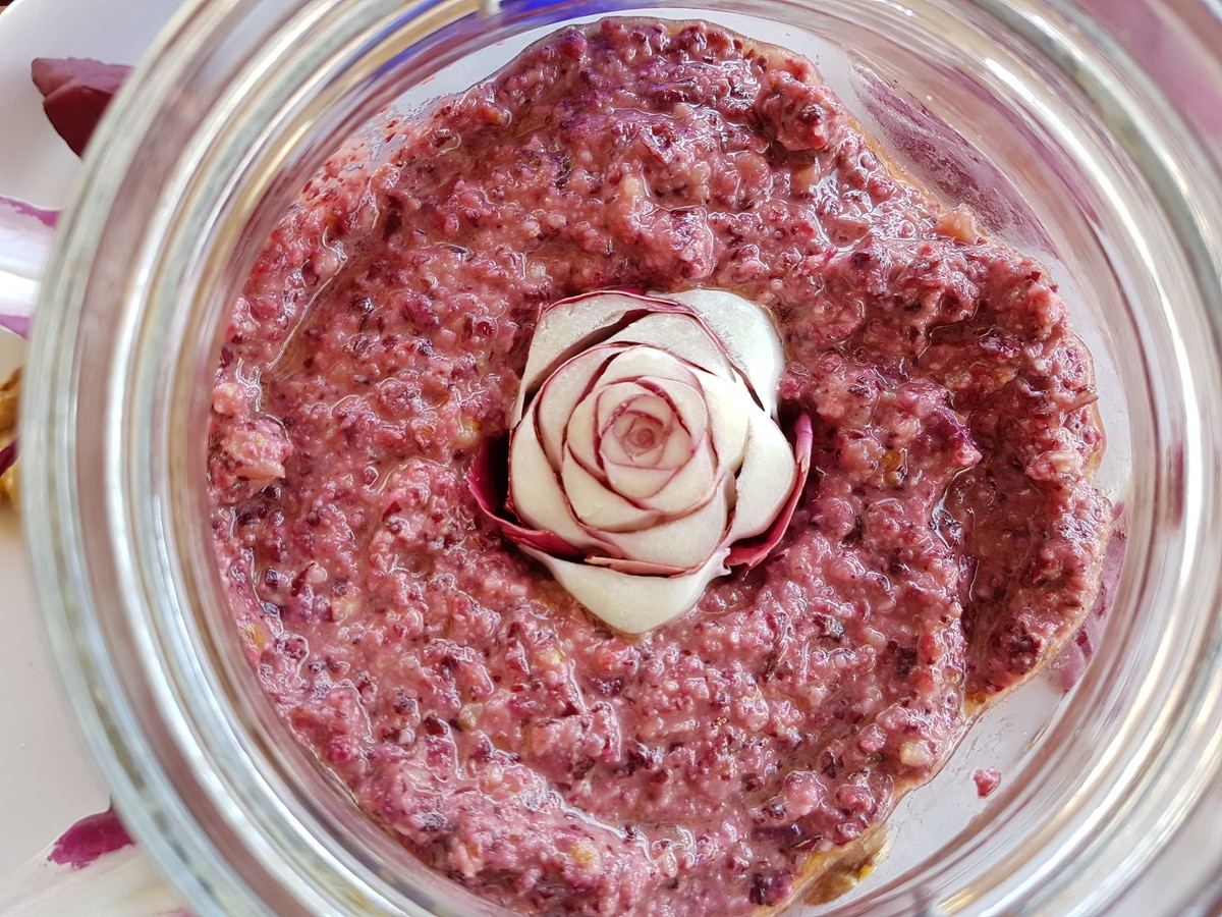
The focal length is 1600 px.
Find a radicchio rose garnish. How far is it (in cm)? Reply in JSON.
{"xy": [647, 448], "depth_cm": 14.2}
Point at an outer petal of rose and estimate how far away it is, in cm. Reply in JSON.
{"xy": [630, 592], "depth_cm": 14.4}
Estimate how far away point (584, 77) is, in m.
0.146
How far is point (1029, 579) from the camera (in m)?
0.147
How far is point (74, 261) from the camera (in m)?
0.129
